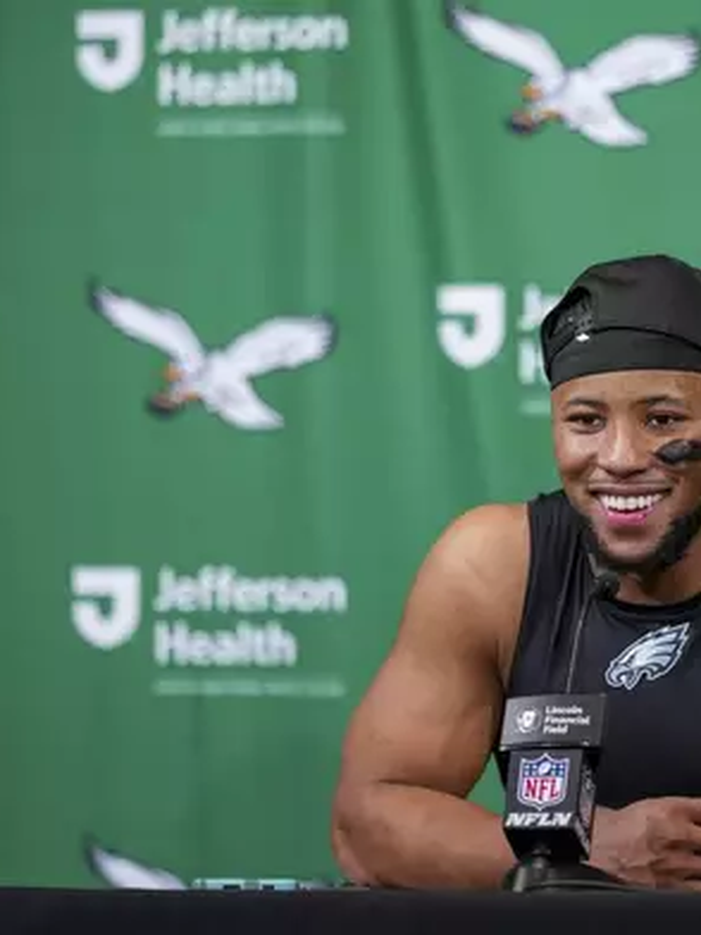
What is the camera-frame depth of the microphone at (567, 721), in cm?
436.3
